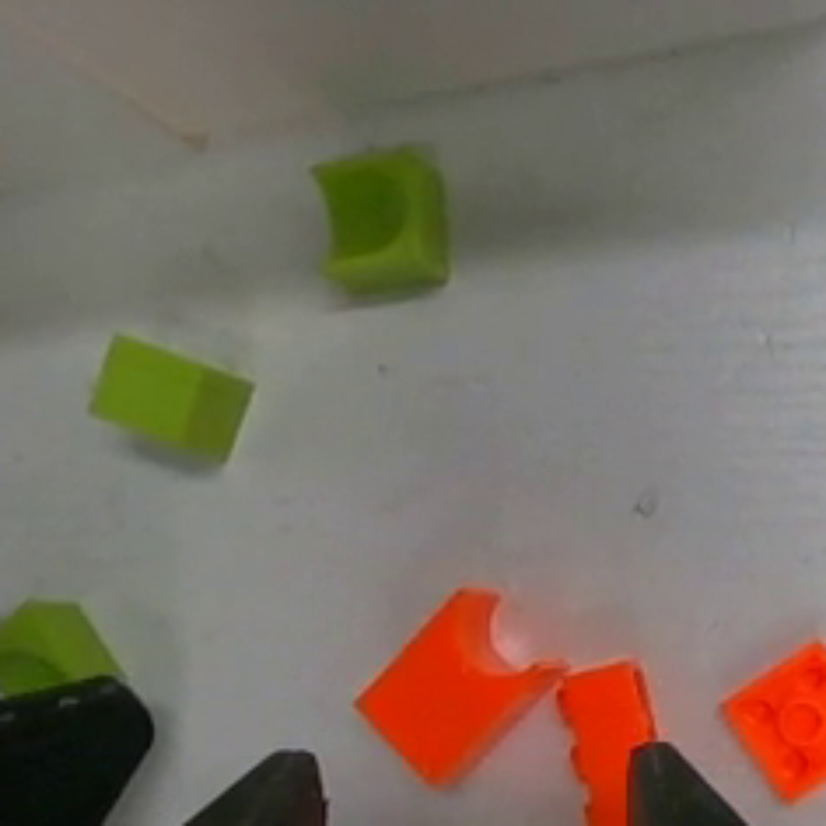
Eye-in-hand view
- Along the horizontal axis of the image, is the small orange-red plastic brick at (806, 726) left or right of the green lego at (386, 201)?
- right
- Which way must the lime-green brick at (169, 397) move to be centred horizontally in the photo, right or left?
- right
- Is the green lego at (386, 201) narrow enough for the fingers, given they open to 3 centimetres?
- yes
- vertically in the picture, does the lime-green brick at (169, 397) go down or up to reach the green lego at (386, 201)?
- up
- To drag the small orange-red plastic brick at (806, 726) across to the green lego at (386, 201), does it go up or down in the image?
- up
